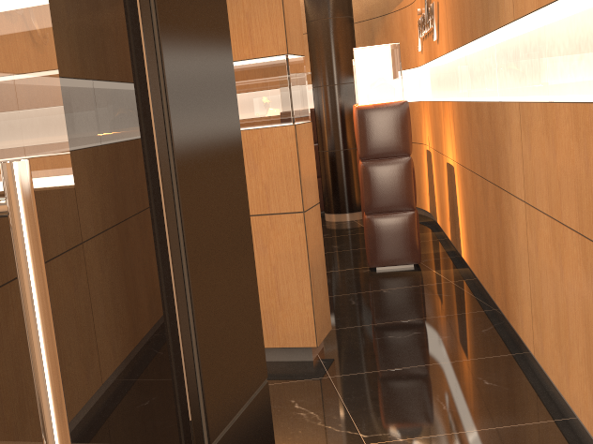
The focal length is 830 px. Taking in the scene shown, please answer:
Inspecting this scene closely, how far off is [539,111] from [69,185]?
10.6 ft

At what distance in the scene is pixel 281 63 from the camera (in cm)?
483

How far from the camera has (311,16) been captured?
35.1 ft

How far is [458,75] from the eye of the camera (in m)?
6.61

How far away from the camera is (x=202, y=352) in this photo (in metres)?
1.55

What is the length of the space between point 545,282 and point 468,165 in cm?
247

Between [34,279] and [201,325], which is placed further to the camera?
[201,325]

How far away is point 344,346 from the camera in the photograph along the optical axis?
5373 millimetres

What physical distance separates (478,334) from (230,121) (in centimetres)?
390

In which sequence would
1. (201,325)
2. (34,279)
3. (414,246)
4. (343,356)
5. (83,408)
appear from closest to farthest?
(34,279)
(83,408)
(201,325)
(343,356)
(414,246)

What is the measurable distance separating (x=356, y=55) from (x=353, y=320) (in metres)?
2.58

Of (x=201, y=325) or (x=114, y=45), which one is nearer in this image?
(x=114, y=45)

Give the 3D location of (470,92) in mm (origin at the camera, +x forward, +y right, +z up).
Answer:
(6031, 1229, 920)

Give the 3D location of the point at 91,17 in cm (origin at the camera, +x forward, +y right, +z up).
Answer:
(116, -29, 29)

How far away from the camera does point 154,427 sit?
1.29 metres

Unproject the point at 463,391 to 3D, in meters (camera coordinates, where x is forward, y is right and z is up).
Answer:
(4.38, 0.86, -0.88)

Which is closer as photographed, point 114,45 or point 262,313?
point 114,45

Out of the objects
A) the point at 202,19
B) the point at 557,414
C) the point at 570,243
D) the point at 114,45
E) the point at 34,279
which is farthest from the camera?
the point at 557,414

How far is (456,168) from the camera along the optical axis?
7215 mm

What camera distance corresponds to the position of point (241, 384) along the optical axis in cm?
175

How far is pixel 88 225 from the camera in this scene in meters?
1.06

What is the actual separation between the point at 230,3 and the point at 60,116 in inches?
158

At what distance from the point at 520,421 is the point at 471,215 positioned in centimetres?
280
